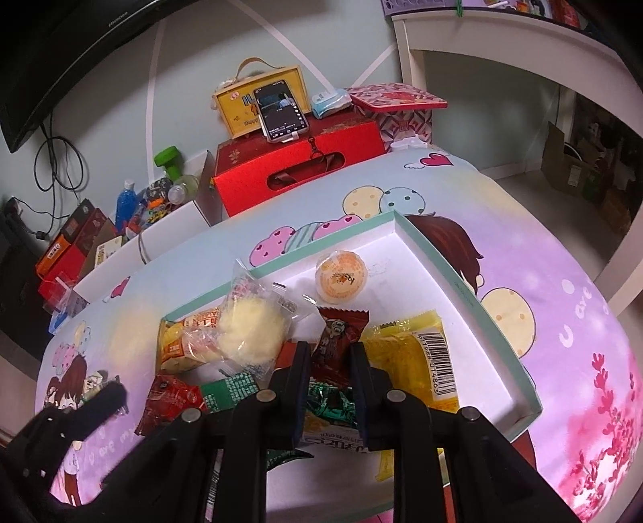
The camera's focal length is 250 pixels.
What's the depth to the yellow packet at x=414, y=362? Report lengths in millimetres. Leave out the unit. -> 137
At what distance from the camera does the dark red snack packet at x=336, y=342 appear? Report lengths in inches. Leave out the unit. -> 4.6
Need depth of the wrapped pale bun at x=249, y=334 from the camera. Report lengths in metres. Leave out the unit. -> 0.175
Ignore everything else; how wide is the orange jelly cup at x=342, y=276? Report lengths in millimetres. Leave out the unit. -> 48
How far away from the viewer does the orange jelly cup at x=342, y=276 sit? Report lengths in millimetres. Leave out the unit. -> 210
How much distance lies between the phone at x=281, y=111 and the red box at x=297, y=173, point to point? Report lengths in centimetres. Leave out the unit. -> 13.7
